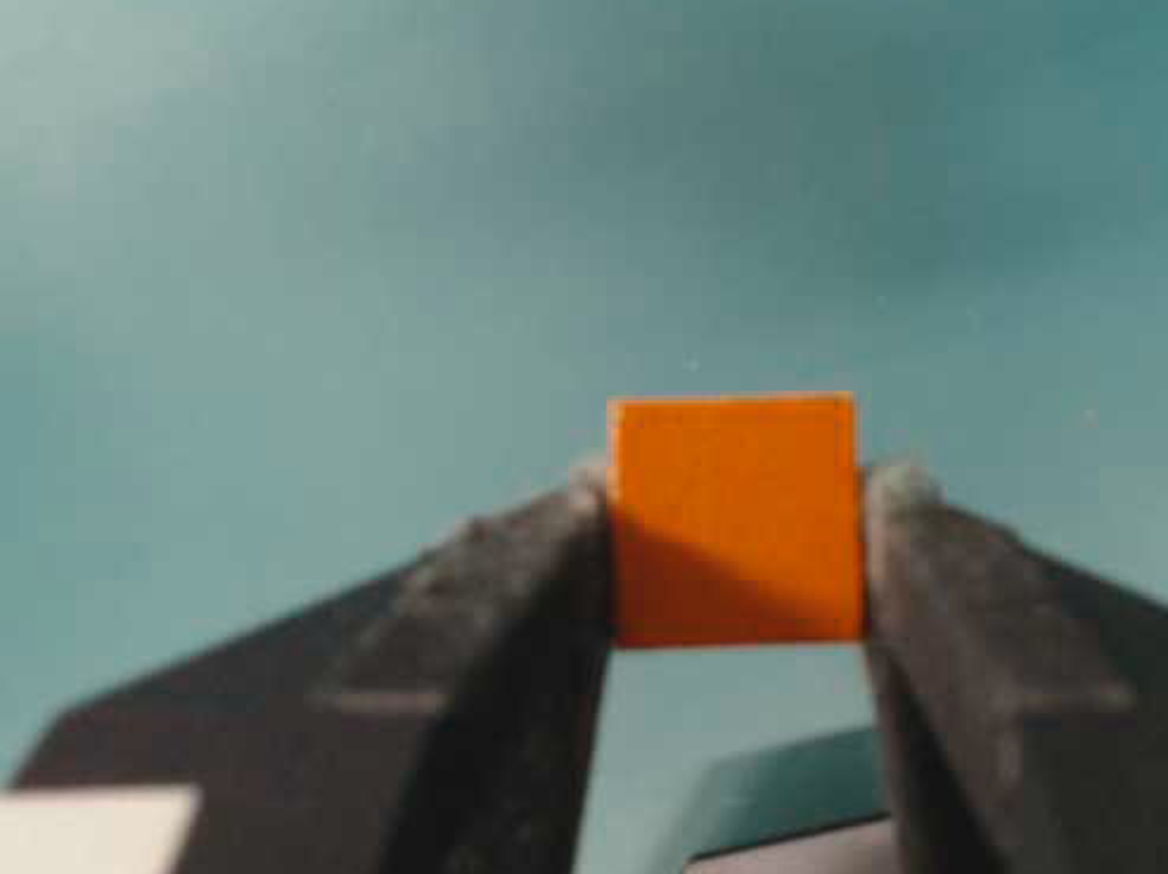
The width across the block at (737, 522) works out to 2cm.
